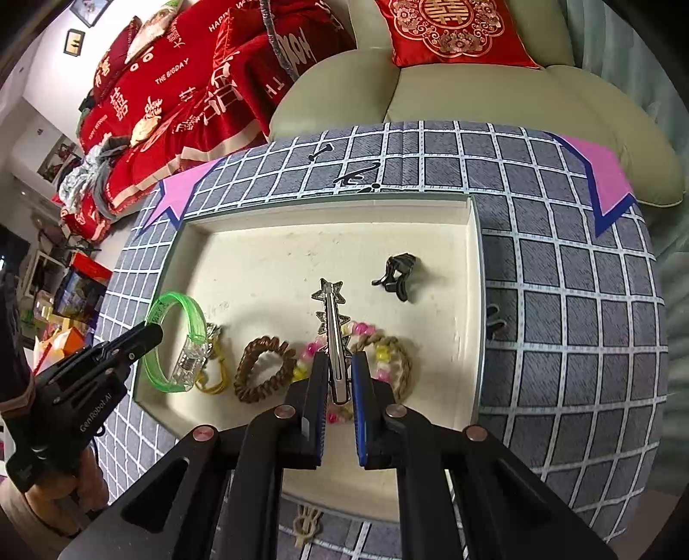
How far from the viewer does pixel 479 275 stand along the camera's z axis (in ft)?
0.461

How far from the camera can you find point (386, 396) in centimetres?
8.9

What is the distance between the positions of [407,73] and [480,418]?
0.716 metres

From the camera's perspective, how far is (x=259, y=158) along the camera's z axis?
0.308 metres

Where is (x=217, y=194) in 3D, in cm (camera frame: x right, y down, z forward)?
(-15.9, -13.3, 31.0)

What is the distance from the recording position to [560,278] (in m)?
0.148

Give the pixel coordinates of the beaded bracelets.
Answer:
[379, 349]

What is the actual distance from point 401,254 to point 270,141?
427 mm

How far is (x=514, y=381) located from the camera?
0.140 metres

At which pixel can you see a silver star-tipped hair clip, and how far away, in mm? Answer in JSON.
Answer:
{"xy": [331, 319], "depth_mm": 135}

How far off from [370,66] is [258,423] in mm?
715

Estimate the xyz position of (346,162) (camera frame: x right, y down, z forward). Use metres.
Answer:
(0.010, -0.136, 0.249)

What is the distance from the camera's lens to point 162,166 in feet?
2.820

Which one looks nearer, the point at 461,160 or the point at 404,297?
the point at 404,297

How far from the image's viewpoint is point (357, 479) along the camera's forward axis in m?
0.149

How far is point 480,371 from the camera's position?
123 mm

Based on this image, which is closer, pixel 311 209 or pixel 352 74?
pixel 311 209

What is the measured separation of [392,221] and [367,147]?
0.107 meters

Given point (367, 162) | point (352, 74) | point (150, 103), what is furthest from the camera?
point (150, 103)
